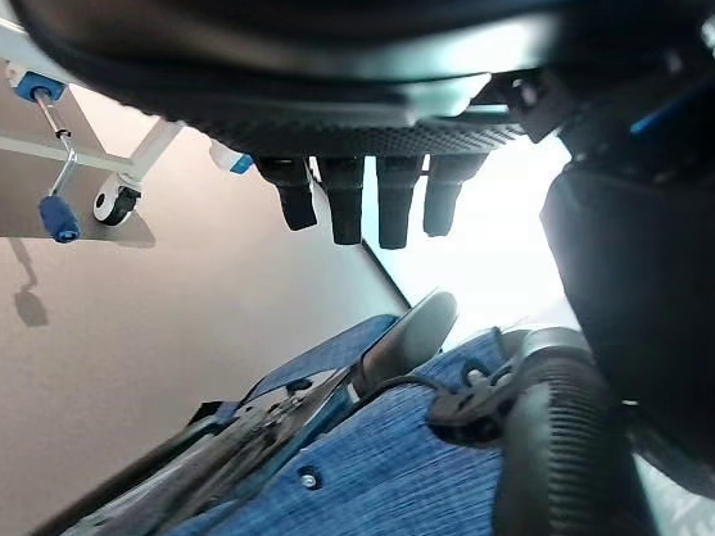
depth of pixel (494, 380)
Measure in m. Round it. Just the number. 0.11
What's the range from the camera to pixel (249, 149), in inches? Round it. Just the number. 4
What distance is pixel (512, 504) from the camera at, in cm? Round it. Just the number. 6
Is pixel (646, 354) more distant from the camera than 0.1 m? No
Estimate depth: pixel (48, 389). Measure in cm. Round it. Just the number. 65
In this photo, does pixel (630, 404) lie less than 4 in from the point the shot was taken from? Yes
